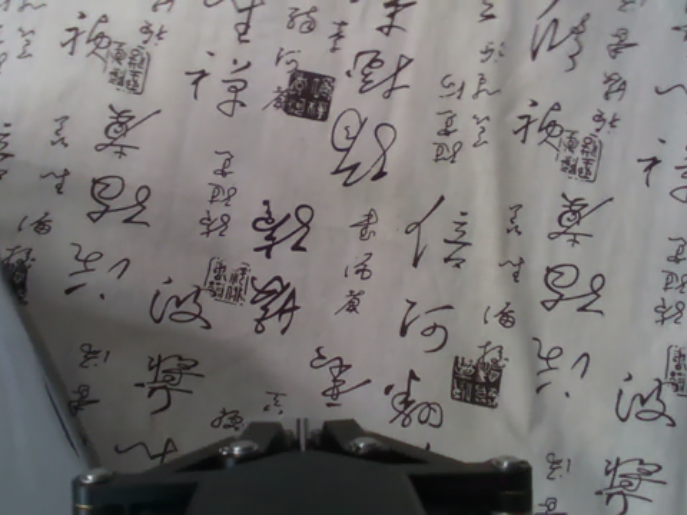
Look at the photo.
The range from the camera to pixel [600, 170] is 17 in.
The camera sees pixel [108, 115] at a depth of 17 in.
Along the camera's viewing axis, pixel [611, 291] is 17 in out.
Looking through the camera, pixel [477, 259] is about 17 in away.
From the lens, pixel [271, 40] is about 17 in away.
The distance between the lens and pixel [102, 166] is 17 in.
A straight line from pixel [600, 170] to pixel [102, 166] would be 13 in long.
